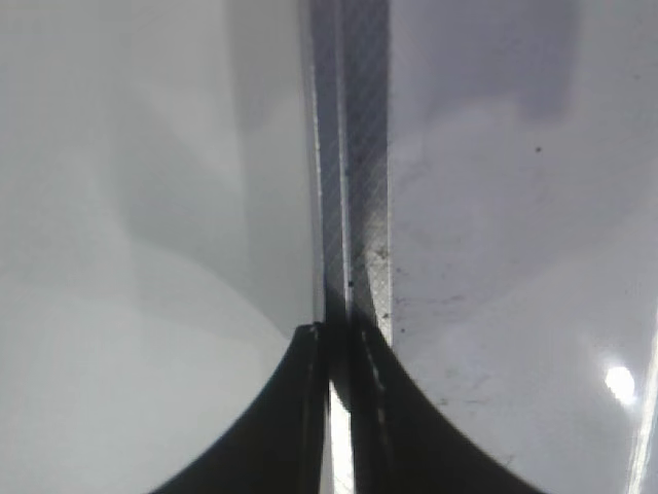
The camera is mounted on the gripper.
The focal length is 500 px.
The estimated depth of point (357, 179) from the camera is 12 cm.
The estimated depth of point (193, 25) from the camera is 11 cm.
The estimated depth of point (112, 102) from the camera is 11 cm.
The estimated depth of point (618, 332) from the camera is 14 cm.
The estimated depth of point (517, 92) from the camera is 12 cm.
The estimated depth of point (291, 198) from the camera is 12 cm.
